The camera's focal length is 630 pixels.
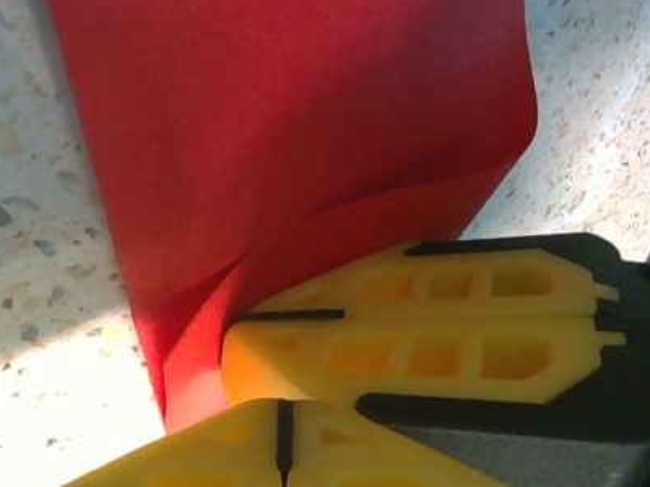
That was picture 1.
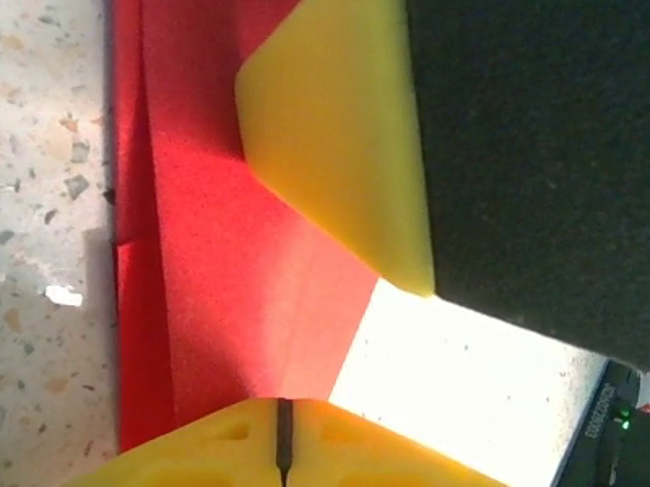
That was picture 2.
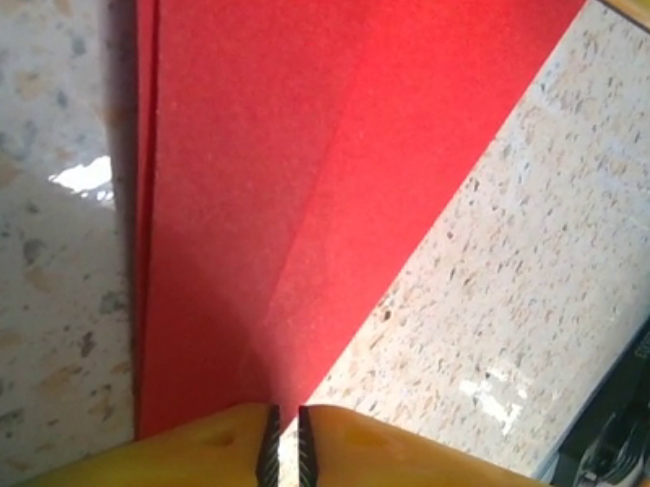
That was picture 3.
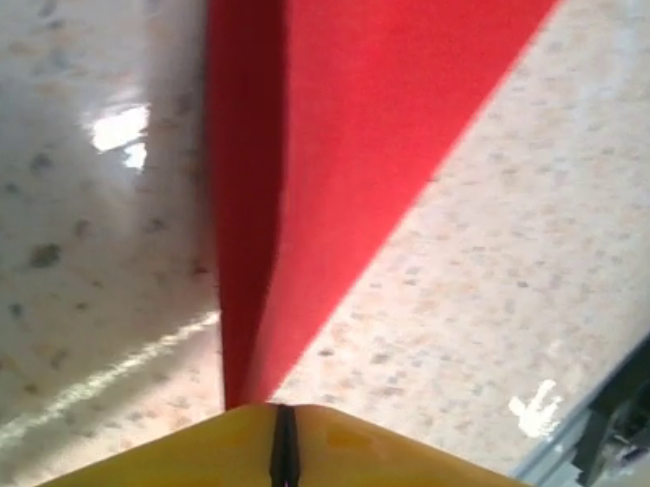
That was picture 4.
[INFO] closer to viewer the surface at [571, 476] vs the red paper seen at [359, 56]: red paper seen at [359, 56]
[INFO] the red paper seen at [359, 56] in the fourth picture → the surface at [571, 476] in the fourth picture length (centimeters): 34
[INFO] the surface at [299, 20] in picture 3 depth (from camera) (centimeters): 7
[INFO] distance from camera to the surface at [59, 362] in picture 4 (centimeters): 8
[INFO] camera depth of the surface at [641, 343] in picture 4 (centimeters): 33
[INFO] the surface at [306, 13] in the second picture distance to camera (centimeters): 7
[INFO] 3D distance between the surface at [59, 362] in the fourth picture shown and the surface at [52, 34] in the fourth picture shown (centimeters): 4
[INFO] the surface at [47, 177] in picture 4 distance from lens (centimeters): 7
